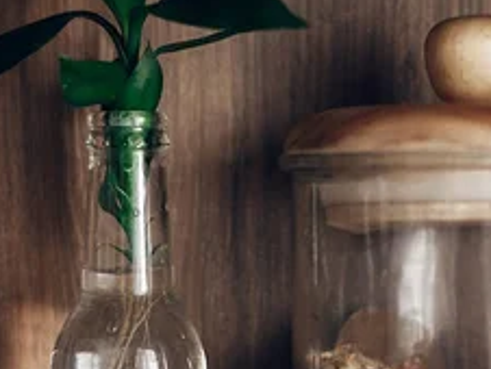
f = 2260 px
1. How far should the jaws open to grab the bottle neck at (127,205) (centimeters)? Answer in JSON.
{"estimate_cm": 2.8}
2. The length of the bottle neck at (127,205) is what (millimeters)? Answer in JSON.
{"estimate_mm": 66}
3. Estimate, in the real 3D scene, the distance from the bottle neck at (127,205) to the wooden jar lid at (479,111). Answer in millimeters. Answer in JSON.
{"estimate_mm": 139}
